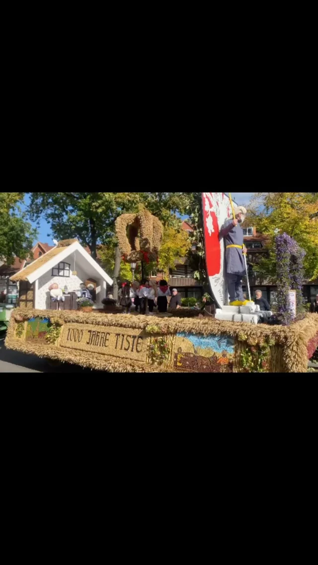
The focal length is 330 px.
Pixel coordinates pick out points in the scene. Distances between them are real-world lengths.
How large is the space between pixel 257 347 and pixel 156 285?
407cm

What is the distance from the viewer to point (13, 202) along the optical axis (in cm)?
795

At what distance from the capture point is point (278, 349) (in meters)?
3.79

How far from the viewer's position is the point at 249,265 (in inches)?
428

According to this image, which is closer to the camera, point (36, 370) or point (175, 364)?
point (175, 364)

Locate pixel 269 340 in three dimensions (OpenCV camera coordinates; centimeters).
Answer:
(127, 67, 381)

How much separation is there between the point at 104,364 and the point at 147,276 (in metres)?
4.15

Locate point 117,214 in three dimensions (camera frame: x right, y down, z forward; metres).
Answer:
(-1.74, -2.85, 13.90)

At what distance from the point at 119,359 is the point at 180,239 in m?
8.76

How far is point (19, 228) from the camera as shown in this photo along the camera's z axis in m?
9.28

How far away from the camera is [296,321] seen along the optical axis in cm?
508

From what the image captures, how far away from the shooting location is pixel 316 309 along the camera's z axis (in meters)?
6.97

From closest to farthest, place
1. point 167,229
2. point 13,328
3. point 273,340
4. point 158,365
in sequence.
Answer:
1. point 273,340
2. point 158,365
3. point 13,328
4. point 167,229

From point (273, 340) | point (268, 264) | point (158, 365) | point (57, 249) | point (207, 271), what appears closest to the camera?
point (273, 340)

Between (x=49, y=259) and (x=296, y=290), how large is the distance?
552 centimetres

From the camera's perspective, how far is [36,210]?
10.9 metres

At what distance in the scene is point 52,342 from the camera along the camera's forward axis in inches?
231

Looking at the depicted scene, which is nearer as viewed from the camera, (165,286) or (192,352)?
(192,352)

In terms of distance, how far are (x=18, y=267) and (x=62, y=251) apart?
8.14ft

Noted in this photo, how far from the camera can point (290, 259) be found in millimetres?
5734

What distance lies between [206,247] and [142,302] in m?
2.35

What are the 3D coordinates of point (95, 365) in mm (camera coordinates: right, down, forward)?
(-969, 1273, 5055)

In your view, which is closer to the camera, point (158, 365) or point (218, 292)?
point (158, 365)
